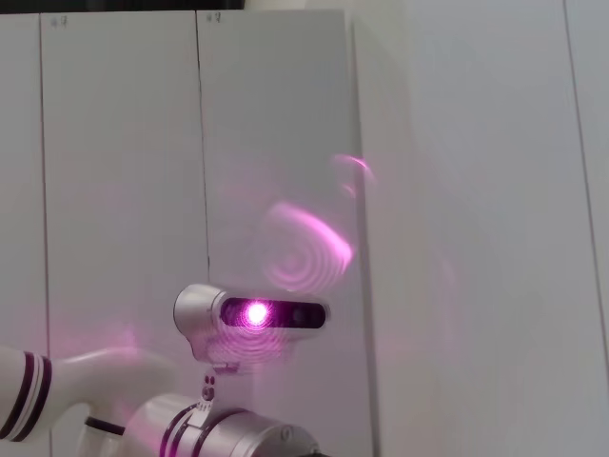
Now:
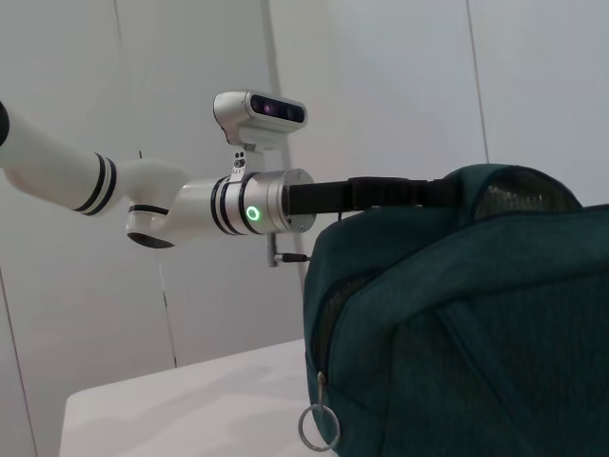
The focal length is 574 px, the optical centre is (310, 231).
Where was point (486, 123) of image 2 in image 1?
out of view
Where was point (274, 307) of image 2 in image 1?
out of view
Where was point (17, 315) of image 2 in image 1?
[59, 442]
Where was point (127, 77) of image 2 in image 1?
[205, 195]
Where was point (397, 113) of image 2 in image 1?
[490, 278]
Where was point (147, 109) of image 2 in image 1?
[221, 229]
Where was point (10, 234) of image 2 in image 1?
[65, 352]
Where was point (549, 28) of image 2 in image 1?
out of view
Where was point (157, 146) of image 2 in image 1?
[227, 268]
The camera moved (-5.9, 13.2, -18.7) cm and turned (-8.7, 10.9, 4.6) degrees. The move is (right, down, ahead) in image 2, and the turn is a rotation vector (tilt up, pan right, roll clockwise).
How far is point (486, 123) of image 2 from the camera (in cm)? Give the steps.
Same point in image 1: out of view, so can't triangulate
Estimated depth ≈ 79.0 cm
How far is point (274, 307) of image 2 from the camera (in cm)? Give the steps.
Same point in image 1: out of view, so can't triangulate
Estimated depth ≈ 160.7 cm
